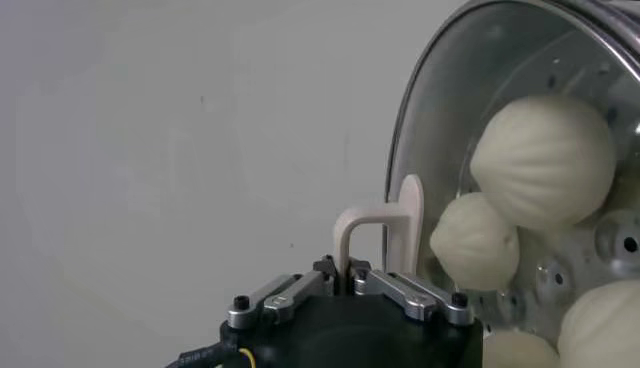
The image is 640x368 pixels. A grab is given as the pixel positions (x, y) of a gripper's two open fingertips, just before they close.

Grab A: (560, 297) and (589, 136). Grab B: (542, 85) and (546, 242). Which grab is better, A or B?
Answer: B

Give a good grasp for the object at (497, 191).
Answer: [[528, 236], [557, 85]]

